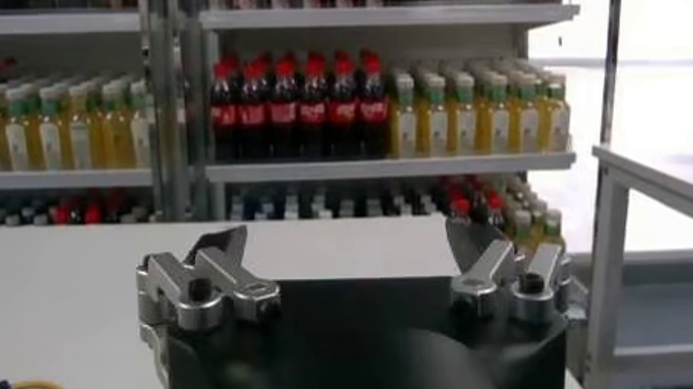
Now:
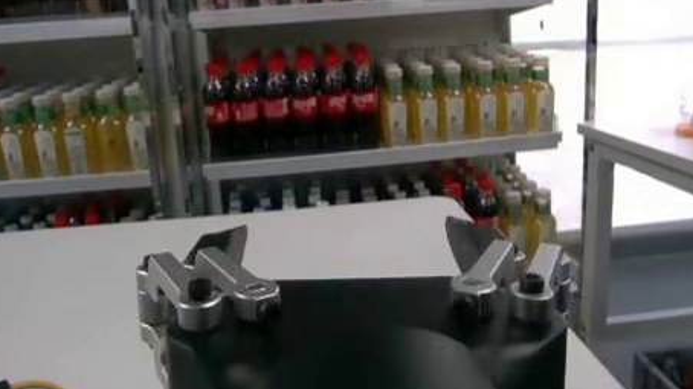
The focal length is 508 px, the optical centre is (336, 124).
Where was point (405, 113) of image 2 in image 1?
[414, 125]
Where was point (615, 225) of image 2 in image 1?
[628, 251]
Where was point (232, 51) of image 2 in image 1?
[243, 52]
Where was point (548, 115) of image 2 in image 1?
[563, 134]
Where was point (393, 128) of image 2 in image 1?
[401, 140]
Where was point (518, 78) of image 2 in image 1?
[533, 95]
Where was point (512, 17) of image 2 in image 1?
[529, 32]
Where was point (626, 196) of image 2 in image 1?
[640, 223]
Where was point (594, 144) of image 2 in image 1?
[609, 167]
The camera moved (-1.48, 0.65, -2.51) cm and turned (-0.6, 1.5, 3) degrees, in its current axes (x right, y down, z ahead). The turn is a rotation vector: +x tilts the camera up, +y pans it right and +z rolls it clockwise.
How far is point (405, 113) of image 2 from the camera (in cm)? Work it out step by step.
In image 1: (414, 125)
Lens distortion: small
With the camera's turn undone = (414, 125) rotated by (0.6, -1.5, -3) degrees = (400, 116)
Parallax in x = 400 − 405 = -5 px, too small to triangulate
Depth ≈ 122.9 cm
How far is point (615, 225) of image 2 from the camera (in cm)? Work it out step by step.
In image 1: (628, 251)
Lens distortion: small
With the camera's turn undone = (628, 251) rotated by (0.6, -1.5, -3) degrees = (616, 229)
Parallax in y = 229 − 225 = 4 px, too small to triangulate
Depth ≈ 194.6 cm
